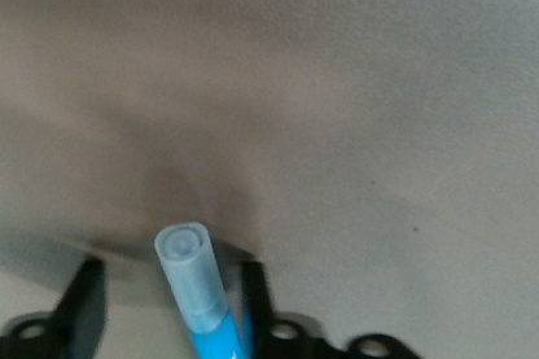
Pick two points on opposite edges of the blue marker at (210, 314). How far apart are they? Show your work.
True size ≈ 1.3 cm
Edges: (187, 324), (228, 308)
Size in the image = √((228 − 187)² + (324 − 308)²) = 44 px
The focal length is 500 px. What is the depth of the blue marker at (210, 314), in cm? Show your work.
Depth = focal length × true size ÷ size in the image = 500 × 1.3 ÷ 44 = 14.8 cm
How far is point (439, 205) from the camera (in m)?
0.142
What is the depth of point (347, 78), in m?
0.117
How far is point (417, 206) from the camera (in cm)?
14.2
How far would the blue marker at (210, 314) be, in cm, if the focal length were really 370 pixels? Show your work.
Depth = focal length × true size ÷ size in the image = 370 × 1.3 ÷ 44 = 10.9 cm
